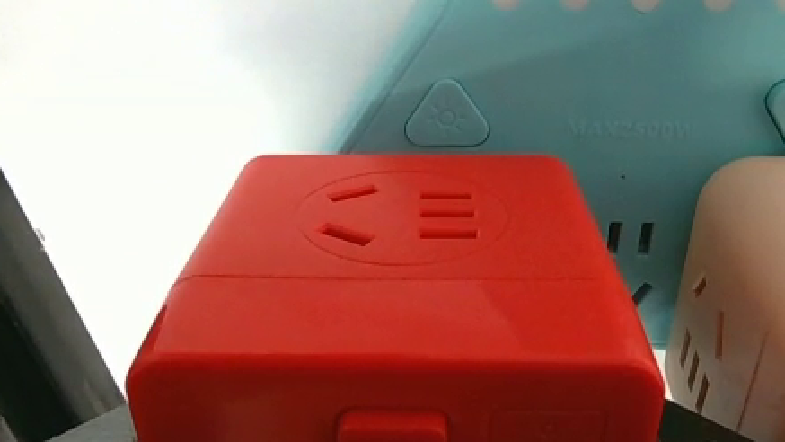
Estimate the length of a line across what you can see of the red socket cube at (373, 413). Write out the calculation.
Actual size ≈ 5.9 cm
Edge pixels: (132, 413), (660, 413)
Size in the image = 660 - 132 = 528 px
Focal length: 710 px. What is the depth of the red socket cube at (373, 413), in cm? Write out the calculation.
Distance from the camera = focal length × actual size / size in the image = 710 × 5.9 / 528 = 7.9 cm
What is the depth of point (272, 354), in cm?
7.5
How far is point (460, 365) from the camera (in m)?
0.075
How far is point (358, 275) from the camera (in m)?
0.088
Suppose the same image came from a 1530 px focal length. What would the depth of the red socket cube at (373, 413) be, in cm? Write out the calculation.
Distance from the camera = focal length × actual size / size in the image = 1530 × 5.9 / 528 = 17.1 cm
